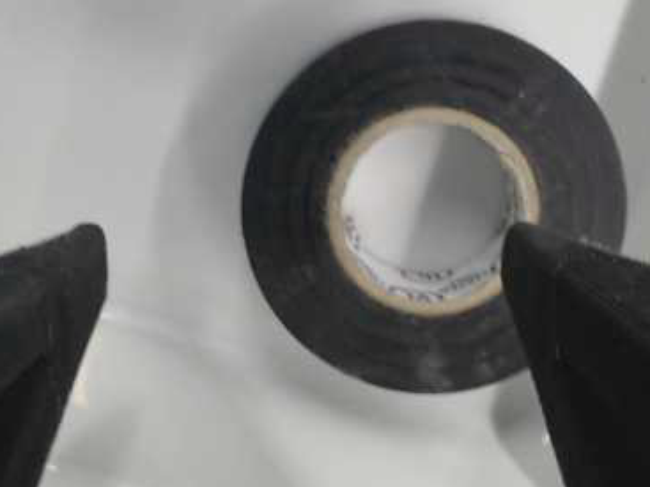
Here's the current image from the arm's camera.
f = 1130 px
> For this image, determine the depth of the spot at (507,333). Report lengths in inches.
7.9 inches
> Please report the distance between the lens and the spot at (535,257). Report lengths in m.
0.149 meters
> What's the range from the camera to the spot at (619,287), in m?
0.130 meters
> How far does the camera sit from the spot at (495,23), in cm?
20.8 centimeters
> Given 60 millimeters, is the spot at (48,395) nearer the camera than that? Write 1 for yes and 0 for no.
0
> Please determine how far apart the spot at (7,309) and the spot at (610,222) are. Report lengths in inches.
4.4 inches
